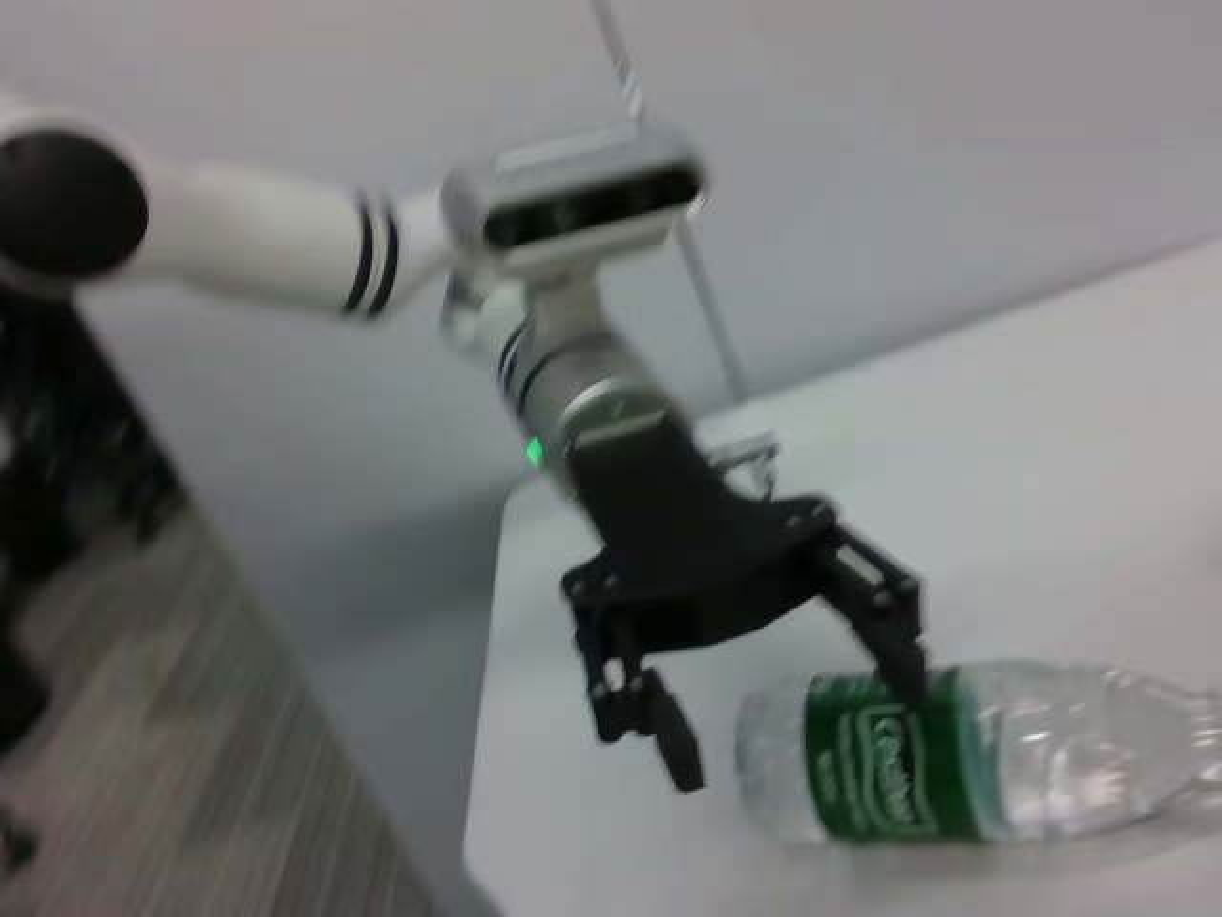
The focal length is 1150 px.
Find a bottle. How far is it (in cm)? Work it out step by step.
Pixel: (955, 770)
Edge pixels: (975, 664), (980, 842)
Size in pixels = √((980 − 975)² + (842 − 664)²) = 178 px
Physical size ≈ 5.8 cm
Depth = focal length × physical size ÷ size in pixels = 1150 × 5.8 ÷ 178 = 37.5 cm
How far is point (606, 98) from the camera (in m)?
0.783
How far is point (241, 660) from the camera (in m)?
2.321
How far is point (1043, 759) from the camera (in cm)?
37.8
